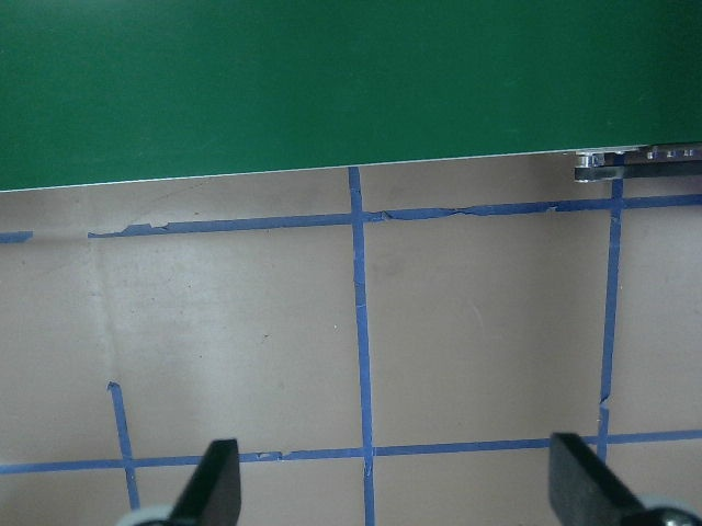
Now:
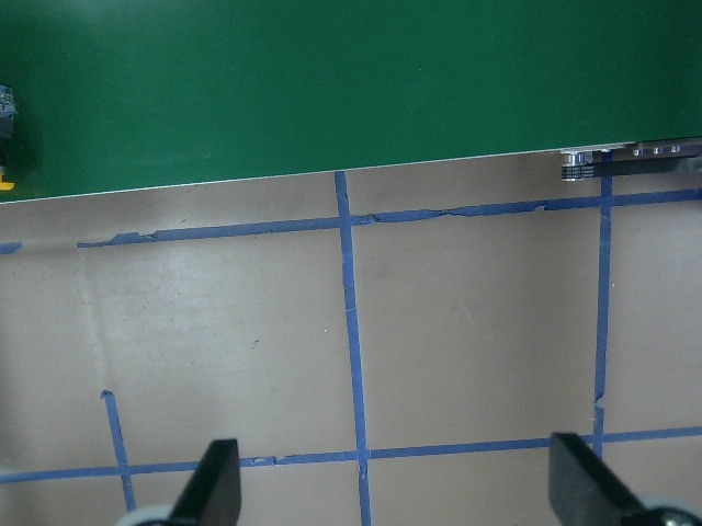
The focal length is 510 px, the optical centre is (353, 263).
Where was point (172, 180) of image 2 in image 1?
[190, 171]
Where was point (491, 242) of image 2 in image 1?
[502, 242]
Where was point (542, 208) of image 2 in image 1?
[553, 209]
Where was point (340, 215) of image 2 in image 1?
[353, 211]
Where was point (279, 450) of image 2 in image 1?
[285, 446]
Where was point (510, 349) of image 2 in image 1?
[518, 348]
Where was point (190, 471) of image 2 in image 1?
[192, 469]
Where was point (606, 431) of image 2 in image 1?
[610, 432]
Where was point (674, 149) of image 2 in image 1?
[686, 153]
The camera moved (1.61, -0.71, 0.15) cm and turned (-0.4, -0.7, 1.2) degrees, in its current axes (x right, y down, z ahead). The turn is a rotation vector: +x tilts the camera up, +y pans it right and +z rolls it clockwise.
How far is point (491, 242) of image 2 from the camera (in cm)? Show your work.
In image 1: (502, 242)
Lens distortion: small
With the camera's turn undone = (502, 242) rotated by (0.4, 0.7, -1.2) degrees = (508, 235)
Shift in x = 508 - 491 = 17 px
Pixels from centre = 508 - 353 = 155 px
Depth = (focal length * move right - pixels from centre * move ahead) / shift = (510 * 1.61 - 155 * 0.15) / 17 = (821.1 - 23.25) / 17 = 797.85 / 17 = 46.9 cm
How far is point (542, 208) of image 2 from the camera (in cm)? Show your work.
In image 1: (553, 209)
Lens distortion: small
With the camera's turn undone = (553, 209) rotated by (0.4, 0.7, -1.2) degrees = (559, 201)
Shift in x = 559 - 542 = 17 px
Pixels from centre = 559 - 353 = 206 px
Depth = (focal length * move right - pixels from centre * move ahead) / shift = (510 * 1.61 - 206 * 0.15) / 17 = (821.1 - 30.9) / 17 = 790.2 / 17 = 46.5 cm
